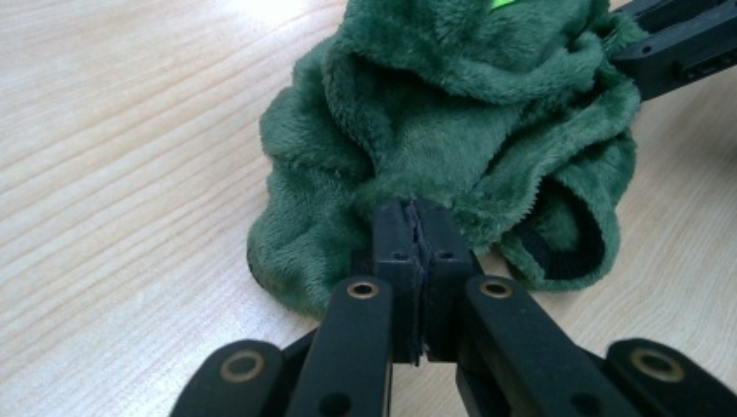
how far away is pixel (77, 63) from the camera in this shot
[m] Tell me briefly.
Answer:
The depth of pixel (77, 63) is 0.173 m.
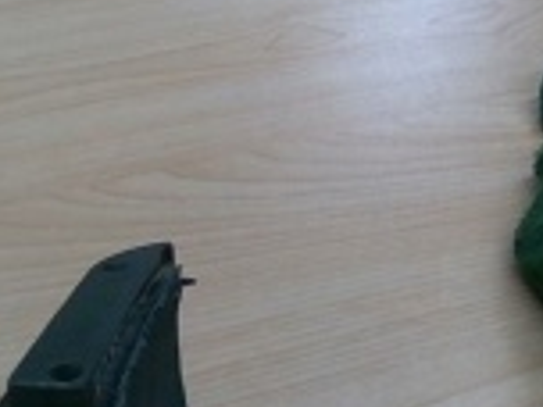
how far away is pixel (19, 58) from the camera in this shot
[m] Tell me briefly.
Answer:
The depth of pixel (19, 58) is 0.284 m.
